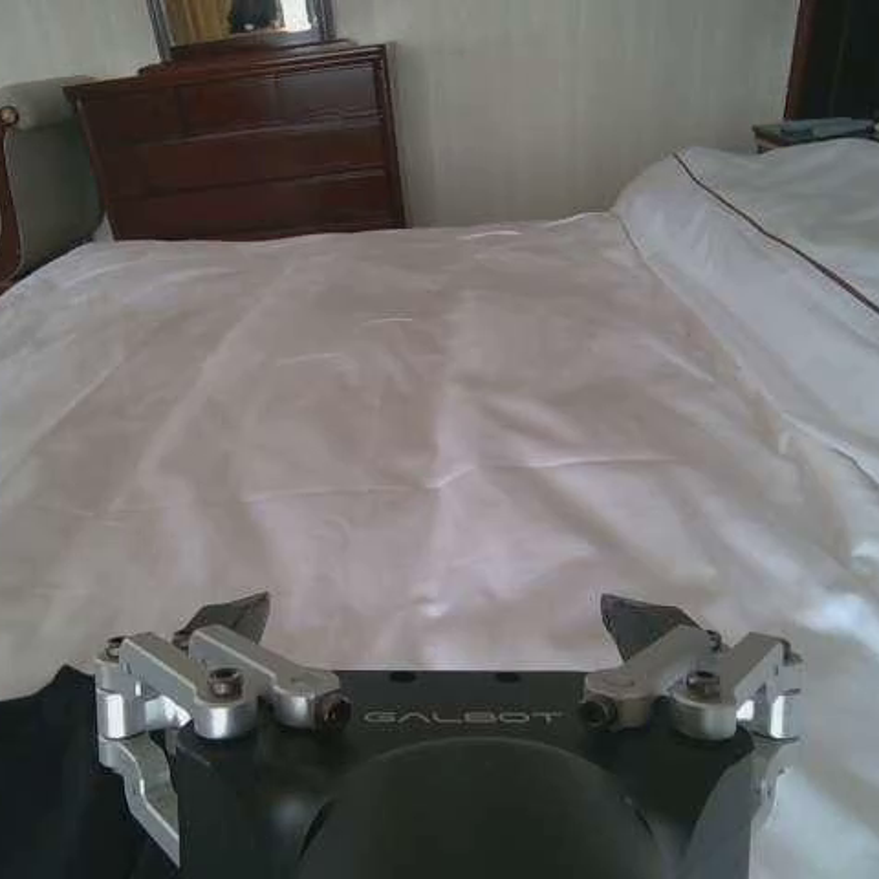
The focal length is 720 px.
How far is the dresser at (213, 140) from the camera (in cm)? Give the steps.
Actual span ≈ 113.1 cm
Edge pixels: (89, 151), (394, 126)
Apparent span = √((394 - 89)² + (151 - 126)²) = 306 px
Distance from the camera = focal length × actual span / apparent span = 720 × 113.1 / 306 = 266.1 cm
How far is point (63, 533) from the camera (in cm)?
55.9
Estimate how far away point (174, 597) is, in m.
0.482
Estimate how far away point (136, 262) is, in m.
1.218
